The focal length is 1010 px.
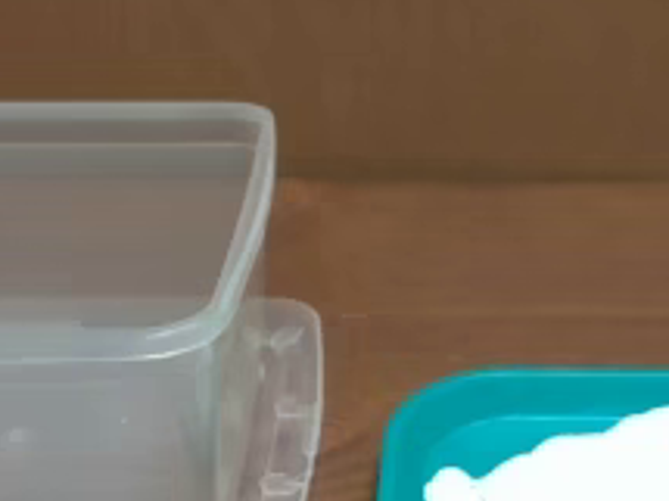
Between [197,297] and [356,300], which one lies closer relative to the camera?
[197,297]

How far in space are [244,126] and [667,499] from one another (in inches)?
8.05

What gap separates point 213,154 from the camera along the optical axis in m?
0.397

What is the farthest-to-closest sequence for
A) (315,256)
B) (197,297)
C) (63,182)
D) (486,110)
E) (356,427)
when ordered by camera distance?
(486,110), (315,256), (197,297), (63,182), (356,427)

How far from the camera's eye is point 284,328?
1.461ft

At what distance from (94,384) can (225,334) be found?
36mm

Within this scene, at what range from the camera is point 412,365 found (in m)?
0.431

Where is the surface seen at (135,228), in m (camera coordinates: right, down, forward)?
(-0.080, -0.008, 0.432)

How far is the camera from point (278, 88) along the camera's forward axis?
60.3 cm

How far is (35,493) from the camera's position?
0.294 meters

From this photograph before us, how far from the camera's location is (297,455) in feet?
1.218

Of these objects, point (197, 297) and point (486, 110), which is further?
point (486, 110)

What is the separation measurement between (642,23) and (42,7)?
335mm

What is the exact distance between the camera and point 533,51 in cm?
57.6

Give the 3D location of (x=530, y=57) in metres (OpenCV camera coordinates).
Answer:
(0.113, -0.110, 0.577)

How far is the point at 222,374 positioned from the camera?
289mm

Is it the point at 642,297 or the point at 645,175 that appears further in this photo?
the point at 645,175

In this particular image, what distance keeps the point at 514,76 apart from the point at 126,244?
0.259 metres

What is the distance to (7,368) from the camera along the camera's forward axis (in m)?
0.268

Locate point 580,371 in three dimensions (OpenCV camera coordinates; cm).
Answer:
(9.7, 4.8, 38.7)

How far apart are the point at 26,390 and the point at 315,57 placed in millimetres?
358

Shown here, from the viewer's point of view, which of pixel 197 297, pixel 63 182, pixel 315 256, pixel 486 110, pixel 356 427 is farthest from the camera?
pixel 486 110
